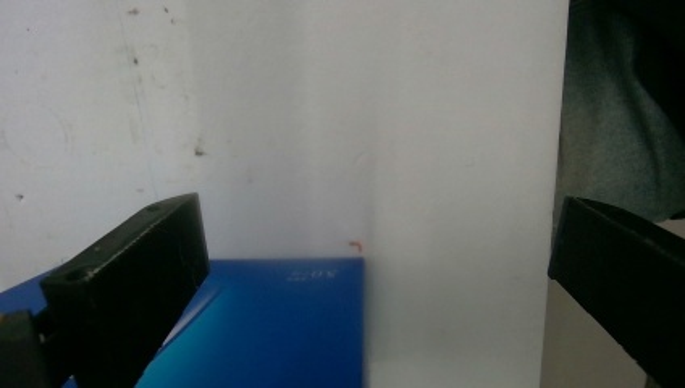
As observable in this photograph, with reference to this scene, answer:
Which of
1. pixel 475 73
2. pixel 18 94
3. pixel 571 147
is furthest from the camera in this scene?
pixel 571 147

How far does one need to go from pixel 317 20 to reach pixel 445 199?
0.153 m

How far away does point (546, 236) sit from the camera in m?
0.259

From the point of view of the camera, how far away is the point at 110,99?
25.4cm

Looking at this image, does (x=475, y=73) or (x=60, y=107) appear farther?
(x=60, y=107)

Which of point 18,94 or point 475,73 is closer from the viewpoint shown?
point 475,73

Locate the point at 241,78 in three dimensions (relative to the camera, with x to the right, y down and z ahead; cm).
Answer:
(-7.1, -8.1, 24.5)

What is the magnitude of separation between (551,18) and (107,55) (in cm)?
30.3

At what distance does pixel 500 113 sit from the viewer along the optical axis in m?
0.241

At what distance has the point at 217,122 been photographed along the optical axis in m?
0.253

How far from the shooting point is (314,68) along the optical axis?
0.790ft

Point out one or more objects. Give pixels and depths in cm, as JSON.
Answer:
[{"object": "box", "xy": [275, 322], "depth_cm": 19.4}]

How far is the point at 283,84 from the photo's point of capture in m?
0.244

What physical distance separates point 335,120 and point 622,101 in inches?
10.83

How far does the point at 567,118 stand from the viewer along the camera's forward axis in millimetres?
339

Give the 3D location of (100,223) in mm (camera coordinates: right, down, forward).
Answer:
(-193, 24, 278)

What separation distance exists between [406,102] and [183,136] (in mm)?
163

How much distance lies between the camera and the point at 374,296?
0.278 meters
